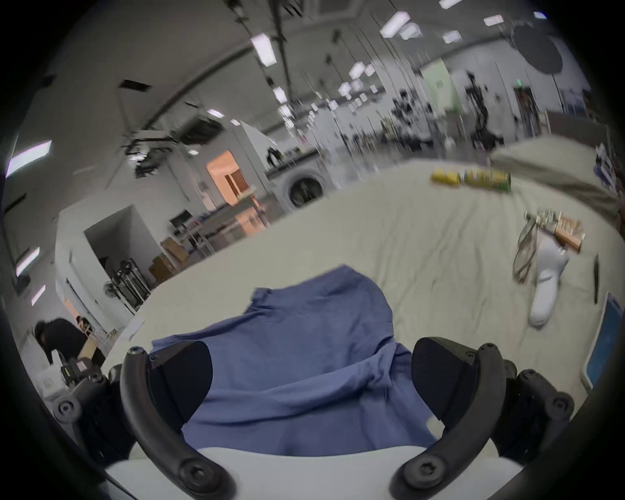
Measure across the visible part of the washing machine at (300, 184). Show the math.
Actual size ≈ 58.4 cm
Edge pixels: (276, 196), (327, 171)
Size in the image = sqrt((327 - 276)^2 + (196 - 171)^2) = 57 px
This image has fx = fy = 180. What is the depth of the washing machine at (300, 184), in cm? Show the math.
Distance from the camera = focal length * actual size / size in the image = 180 * 58.4 / 57 = 184.4 cm
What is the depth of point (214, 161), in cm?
576.1
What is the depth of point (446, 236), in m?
0.318
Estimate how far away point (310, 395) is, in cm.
18.2
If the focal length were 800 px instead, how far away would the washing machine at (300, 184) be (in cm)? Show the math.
Distance from the camera = focal length * actual size / size in the image = 800 * 58.4 / 57 = 819.6 cm
